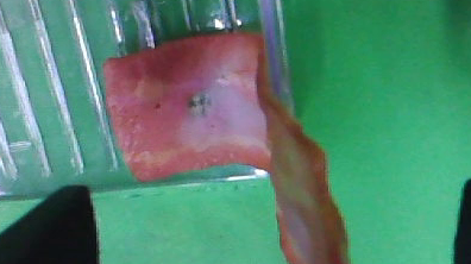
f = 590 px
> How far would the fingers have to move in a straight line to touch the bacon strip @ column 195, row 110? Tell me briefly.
I estimate 0.06 m.
